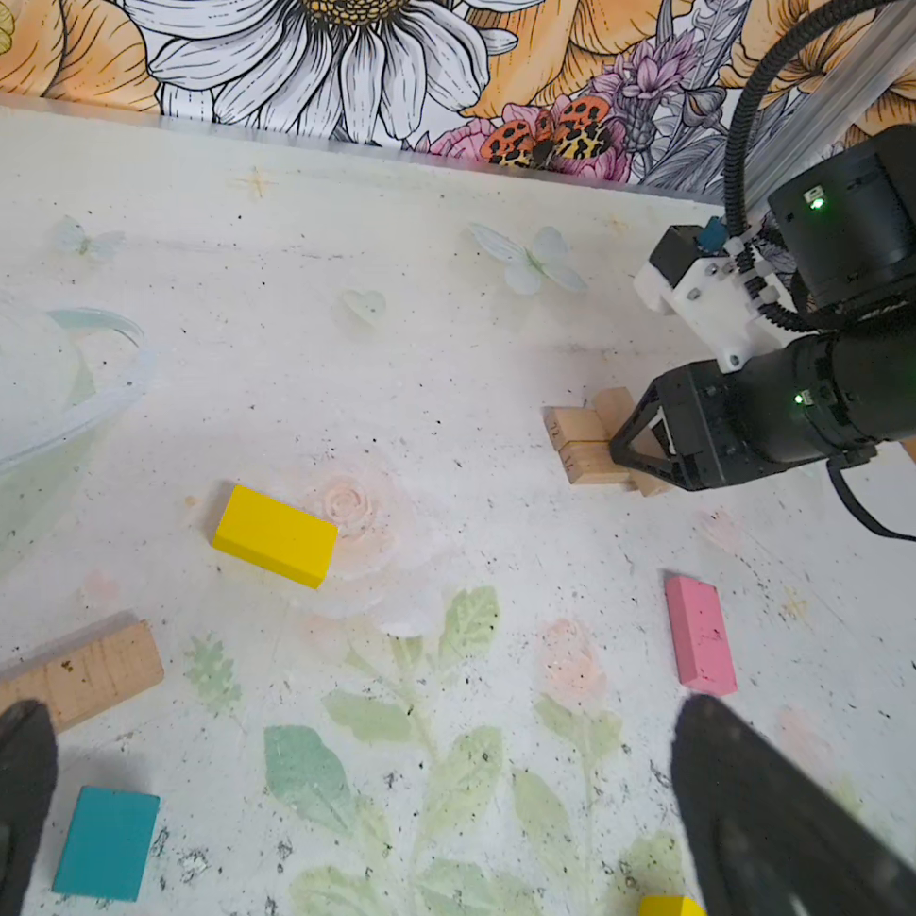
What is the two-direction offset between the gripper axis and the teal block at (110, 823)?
The in-plane displacement from the gripper axis to the teal block at (110, 823) amounts to 9.3 cm to the left and 15.5 cm down.
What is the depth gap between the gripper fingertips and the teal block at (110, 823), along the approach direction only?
8.0 cm along the approach axis.
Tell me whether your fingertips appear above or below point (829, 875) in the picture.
The fingertips appear above point (829, 875) in the picture.
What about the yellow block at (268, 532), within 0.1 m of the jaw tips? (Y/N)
N
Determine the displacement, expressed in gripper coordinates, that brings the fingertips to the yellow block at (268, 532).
Move the gripper 4.9 cm to the left, 13.1 cm down and 20.4 cm forward.
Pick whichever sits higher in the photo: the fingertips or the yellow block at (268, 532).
The yellow block at (268, 532) is higher in the photo.
